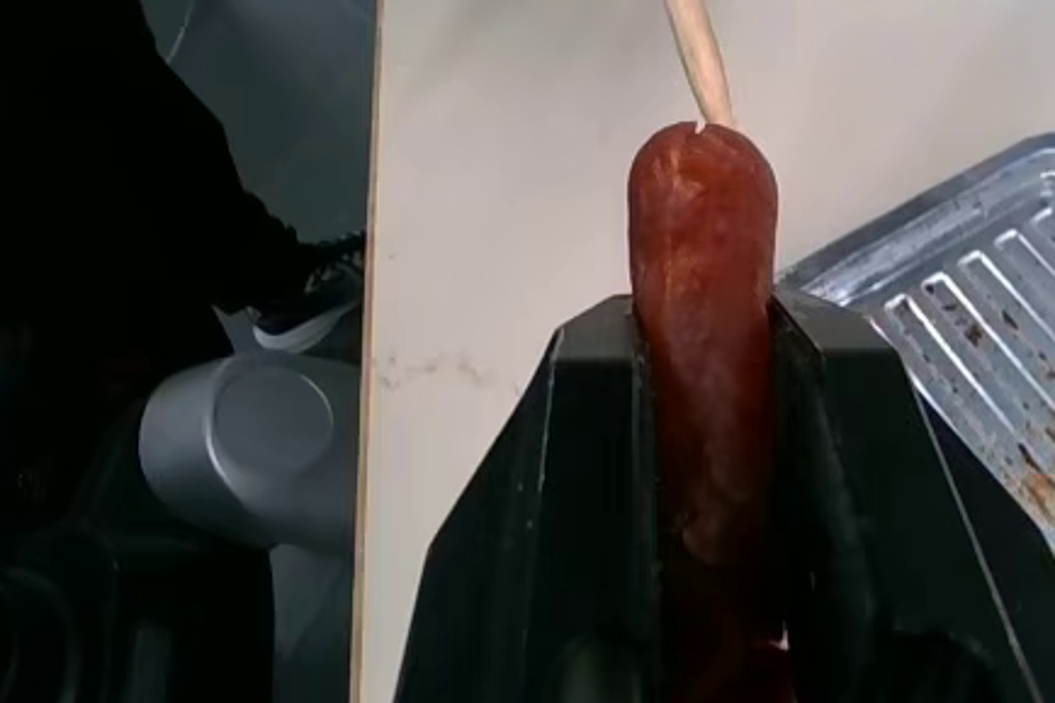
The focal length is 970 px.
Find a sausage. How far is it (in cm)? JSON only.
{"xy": [701, 186], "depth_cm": 8.7}
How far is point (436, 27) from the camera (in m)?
0.37
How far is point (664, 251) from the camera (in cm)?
8.6
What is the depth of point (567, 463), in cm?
6.6
